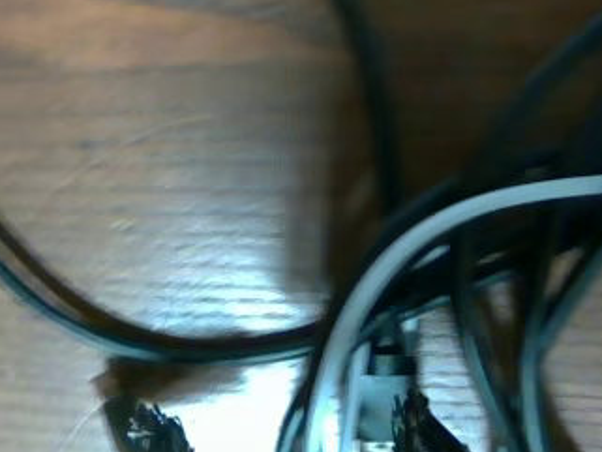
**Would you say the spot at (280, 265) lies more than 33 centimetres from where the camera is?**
no

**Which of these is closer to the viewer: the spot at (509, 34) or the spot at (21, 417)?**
I'd say the spot at (509, 34).

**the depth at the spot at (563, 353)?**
About 12.9 centimetres from the camera.

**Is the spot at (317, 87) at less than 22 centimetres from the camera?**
yes

